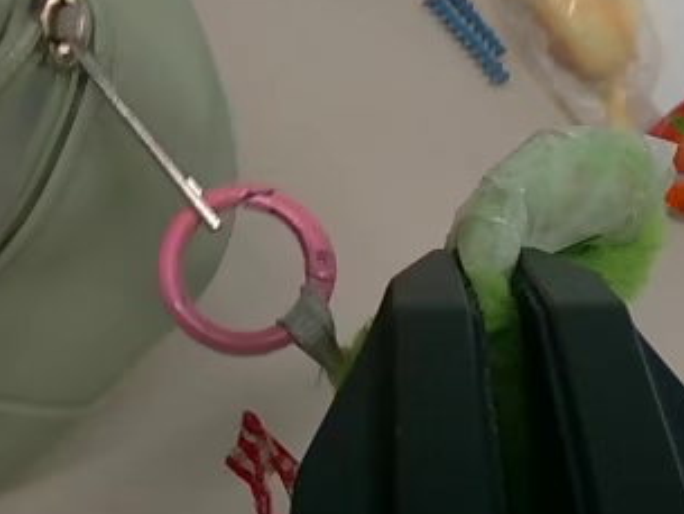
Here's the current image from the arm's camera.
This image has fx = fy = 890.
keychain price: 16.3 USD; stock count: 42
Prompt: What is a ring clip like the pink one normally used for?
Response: It is normally used to attach a keychain or charm to something such as a bag or a zipper.

Prompt: Point <541, 315> closer than the green plush keychain at pixel <572, 205>? True or false?
Response: true

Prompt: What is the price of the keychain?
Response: 16.3 USD

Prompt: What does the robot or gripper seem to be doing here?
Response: It seems to be gripping a fuzzy green item that is attached to a pink ring.

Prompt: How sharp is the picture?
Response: The picture is rather soft and low in detail, with slightly blurry edges.

